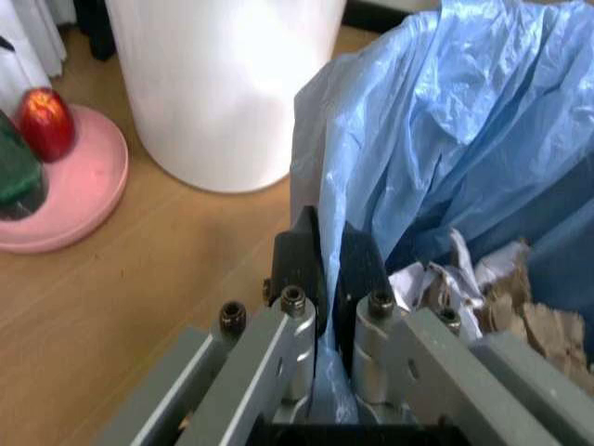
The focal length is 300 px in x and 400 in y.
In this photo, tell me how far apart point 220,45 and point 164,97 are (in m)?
0.112

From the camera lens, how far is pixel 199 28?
0.338 metres

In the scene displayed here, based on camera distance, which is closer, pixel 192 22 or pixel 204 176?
pixel 192 22

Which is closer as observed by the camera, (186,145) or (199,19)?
(199,19)

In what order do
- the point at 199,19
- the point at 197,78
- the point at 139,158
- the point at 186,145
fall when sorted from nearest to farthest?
the point at 199,19 → the point at 197,78 → the point at 186,145 → the point at 139,158

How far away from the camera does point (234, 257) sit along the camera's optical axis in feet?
1.520

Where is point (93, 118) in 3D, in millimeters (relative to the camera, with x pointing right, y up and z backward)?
(-334, 132, -486)

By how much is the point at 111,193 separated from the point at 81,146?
0.101 meters

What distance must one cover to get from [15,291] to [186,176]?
0.243m

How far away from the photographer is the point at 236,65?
366 millimetres

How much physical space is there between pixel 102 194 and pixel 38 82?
0.156 m

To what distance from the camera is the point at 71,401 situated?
337 mm

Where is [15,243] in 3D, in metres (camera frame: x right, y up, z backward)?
(-0.362, -0.017, -0.381)

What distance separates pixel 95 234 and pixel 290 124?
0.312m

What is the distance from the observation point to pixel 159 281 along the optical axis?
1.382 ft

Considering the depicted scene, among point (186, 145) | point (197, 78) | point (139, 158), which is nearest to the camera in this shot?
point (197, 78)

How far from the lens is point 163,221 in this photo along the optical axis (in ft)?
1.521

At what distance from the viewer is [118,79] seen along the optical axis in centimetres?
57.7

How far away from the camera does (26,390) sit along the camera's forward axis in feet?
1.092

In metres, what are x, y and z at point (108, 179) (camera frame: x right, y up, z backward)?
(-0.290, 0.053, -0.456)

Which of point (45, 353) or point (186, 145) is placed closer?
point (45, 353)

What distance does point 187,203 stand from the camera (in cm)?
48.8

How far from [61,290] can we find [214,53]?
0.997ft
